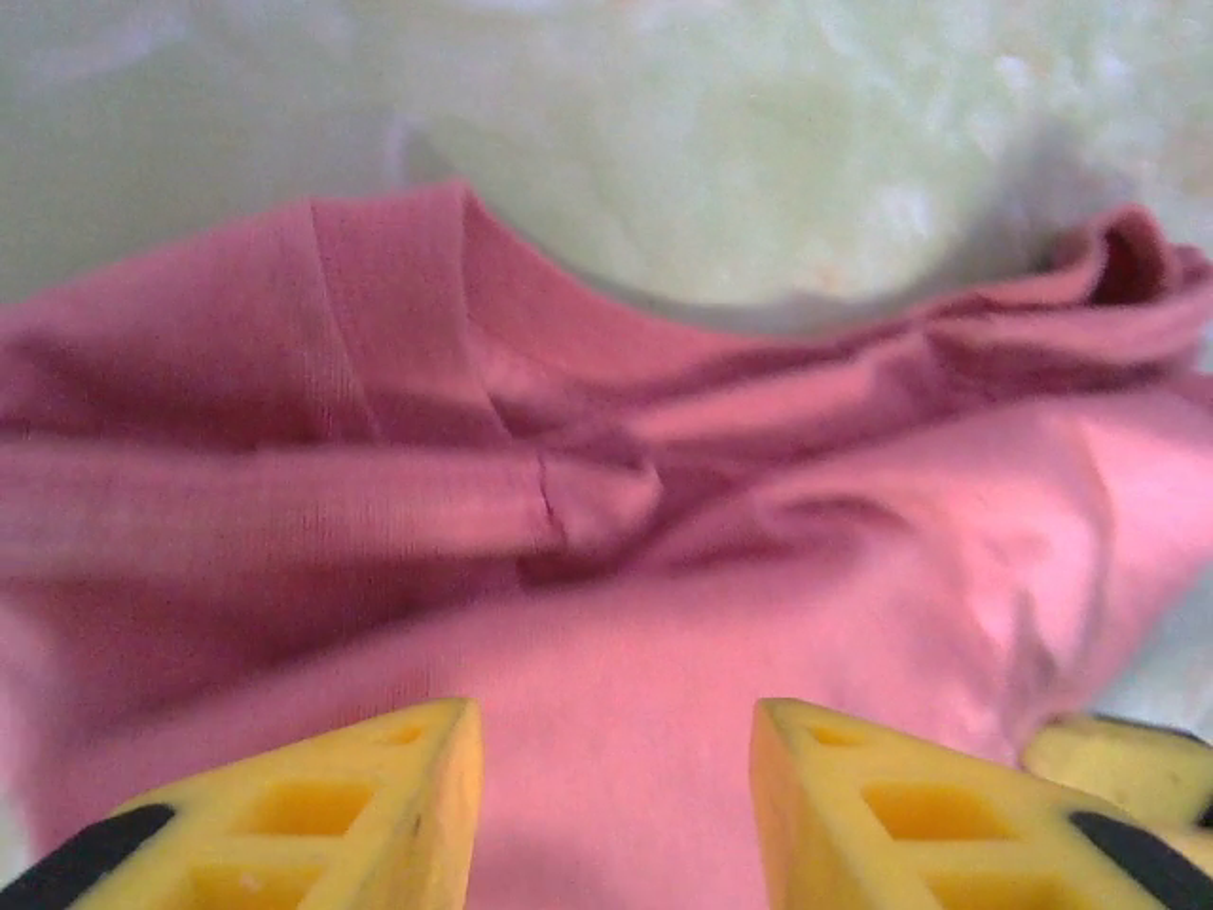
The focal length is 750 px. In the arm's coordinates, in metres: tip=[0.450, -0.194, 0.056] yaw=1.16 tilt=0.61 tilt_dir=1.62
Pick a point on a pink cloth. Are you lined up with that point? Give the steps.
Pink cloth: at (343, 465)
Spot straight below the gripper: (528, 610)
Gap right in the image ≈ -0.024 m
Gap up in the image ≈ 0.025 m
Image right, in the arm's axes = (cos(yaw), sin(yaw)) = (cos(1.16), sin(1.16)) = (0.399, 0.917)
Image up, in the arm's axes = (-sin(yaw), cos(yaw)) = (-0.917, 0.399)
Move = gap right * image right + gap up * image up = -0.024 * (0.399, 0.917) + 0.025 * (-0.917, 0.399) = (-0.033, -0.012) m
New position = tip + move = (0.450, -0.194) + (-0.033, -0.012) = (0.417, -0.206) m
Length of the move = sqrt((-0.033)^2 + (-0.012)^2) = 0.035 m
Lined up (within 0.02 m)? 0.035 >= 0.02, so no
